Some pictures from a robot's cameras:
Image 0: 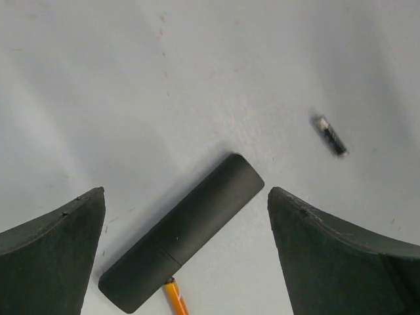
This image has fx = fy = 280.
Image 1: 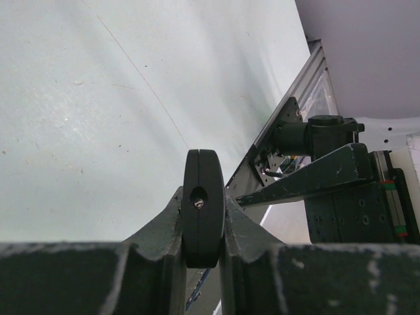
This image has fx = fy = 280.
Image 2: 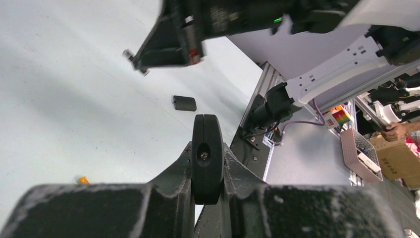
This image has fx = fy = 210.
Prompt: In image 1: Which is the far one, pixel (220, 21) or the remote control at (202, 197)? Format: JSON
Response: {"estimate": "pixel (220, 21)"}

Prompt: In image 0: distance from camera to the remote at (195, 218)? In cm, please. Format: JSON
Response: {"estimate_cm": 21.7}

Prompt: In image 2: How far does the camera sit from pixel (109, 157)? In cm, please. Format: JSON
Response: {"estimate_cm": 38.5}

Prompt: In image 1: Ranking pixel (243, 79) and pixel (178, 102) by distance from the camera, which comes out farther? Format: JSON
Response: {"estimate": "pixel (243, 79)"}

